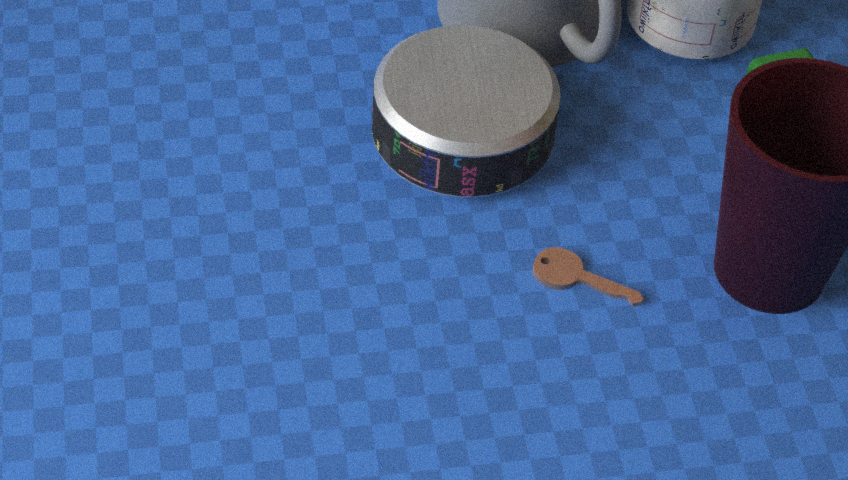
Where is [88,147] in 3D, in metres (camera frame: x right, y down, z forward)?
(-0.153, -0.042, 0.781)

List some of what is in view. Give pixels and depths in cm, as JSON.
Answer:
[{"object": "key", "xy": [572, 273], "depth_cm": 74.2}]

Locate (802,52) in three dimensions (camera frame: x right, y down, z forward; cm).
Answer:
(18.2, -9.0, 82.2)

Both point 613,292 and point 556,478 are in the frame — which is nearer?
point 556,478

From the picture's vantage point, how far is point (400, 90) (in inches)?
30.17

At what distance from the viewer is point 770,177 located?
670mm

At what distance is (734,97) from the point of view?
2.256ft

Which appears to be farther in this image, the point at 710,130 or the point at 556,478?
the point at 710,130

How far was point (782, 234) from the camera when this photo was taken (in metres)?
0.692

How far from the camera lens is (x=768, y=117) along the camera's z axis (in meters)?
0.720

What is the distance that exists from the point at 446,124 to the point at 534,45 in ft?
0.295

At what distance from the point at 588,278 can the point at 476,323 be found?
0.055 meters

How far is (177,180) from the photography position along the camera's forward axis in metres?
0.771

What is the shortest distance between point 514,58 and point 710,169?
0.344 feet

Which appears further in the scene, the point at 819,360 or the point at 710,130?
the point at 710,130

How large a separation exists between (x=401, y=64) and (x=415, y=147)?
4.7 cm

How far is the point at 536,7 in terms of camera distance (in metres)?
0.802

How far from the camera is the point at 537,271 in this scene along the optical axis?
2.434ft
